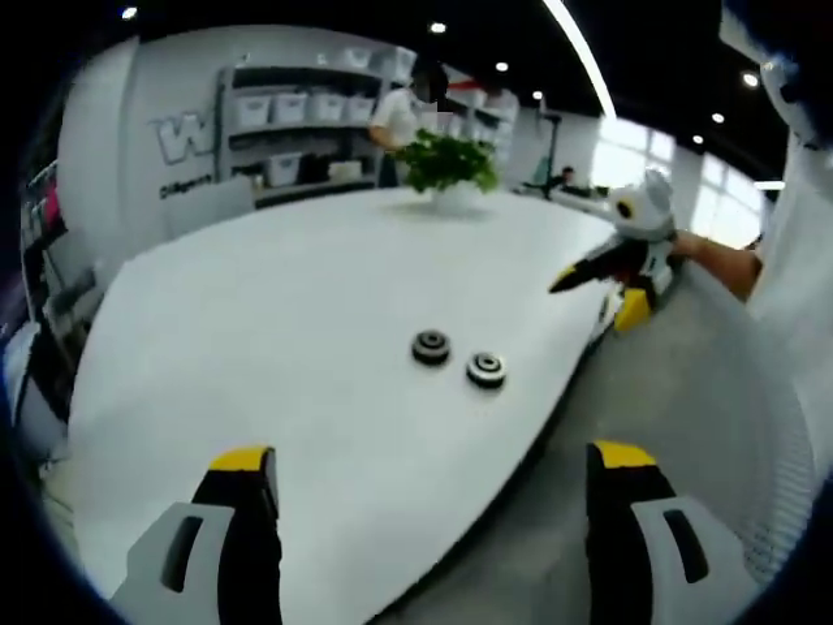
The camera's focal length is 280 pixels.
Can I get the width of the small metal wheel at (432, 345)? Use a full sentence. In reality, the small metal wheel at (432, 345) is 1.6 inches wide.
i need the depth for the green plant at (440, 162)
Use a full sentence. The distance from the camera to the green plant at (440, 162) comes out to 30.9 inches.
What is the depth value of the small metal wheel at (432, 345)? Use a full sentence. From where the picture was taken, the small metal wheel at (432, 345) is about 11.5 inches away.
